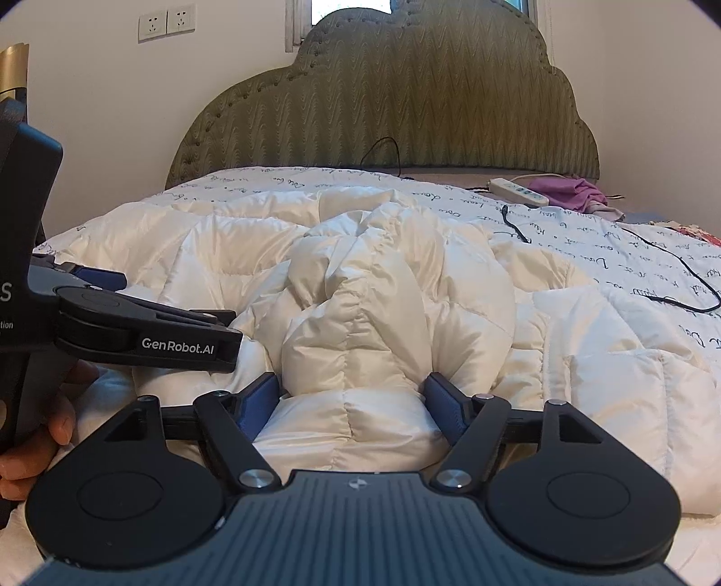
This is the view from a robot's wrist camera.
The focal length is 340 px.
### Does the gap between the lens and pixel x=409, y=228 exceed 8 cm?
yes

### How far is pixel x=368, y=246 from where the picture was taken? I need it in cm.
around 17.2 cm

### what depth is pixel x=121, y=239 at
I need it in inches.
around 10.4 in

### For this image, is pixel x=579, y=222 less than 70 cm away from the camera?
yes

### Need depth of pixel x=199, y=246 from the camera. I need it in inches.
around 8.7 in

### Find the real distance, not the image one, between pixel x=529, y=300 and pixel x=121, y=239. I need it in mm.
around 363 mm

